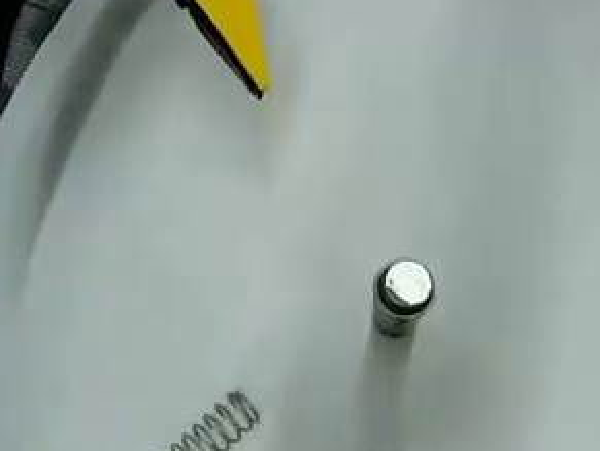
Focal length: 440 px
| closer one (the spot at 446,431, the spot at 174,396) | the spot at 446,431 |
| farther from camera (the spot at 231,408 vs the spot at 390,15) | the spot at 390,15 |
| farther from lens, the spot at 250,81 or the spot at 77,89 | the spot at 77,89 |
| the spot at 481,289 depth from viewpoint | 15.1 centimeters |
